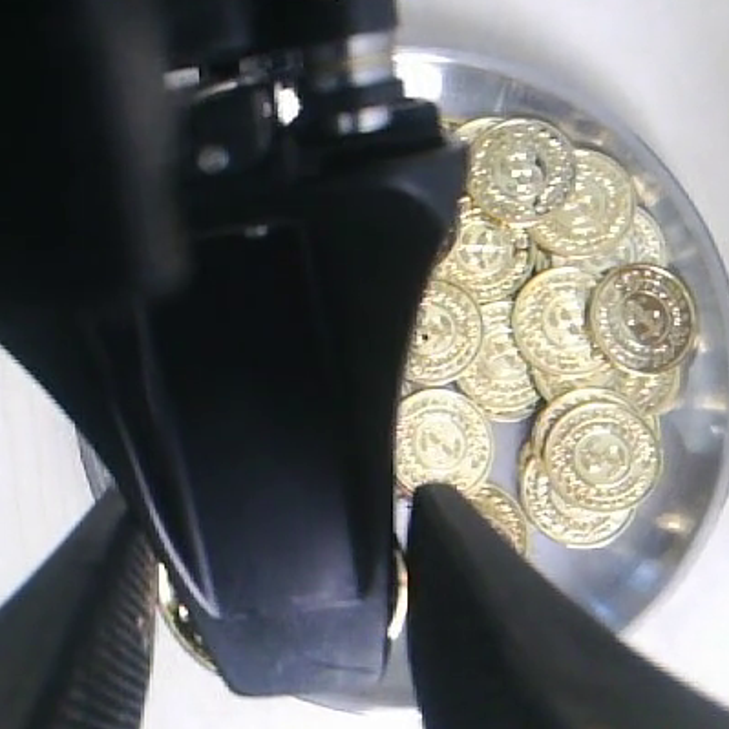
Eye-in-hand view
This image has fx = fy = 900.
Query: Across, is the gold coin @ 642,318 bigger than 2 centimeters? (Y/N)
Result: Y
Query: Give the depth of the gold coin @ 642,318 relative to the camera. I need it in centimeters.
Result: approx. 27.5 centimeters
